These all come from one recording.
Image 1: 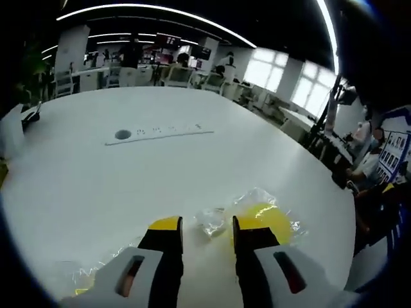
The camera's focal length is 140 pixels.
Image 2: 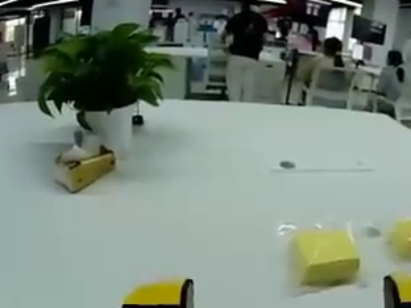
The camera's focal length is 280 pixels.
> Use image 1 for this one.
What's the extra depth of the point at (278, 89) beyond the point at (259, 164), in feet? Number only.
12.0
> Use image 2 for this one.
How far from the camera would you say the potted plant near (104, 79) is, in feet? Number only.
1.9
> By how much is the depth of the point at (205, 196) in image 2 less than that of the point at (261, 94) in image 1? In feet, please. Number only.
12.1
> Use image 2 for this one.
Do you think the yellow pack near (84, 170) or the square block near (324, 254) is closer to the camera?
square block
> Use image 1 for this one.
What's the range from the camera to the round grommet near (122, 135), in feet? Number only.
0.9
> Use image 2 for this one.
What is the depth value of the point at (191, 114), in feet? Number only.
3.4
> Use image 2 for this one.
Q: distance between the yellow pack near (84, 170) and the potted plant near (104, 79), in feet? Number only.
0.7
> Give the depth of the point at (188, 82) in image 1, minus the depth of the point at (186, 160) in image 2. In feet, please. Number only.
5.4
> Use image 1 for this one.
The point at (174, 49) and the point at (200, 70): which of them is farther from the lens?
point at (200, 70)
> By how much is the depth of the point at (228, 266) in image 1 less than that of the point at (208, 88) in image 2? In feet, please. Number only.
10.4
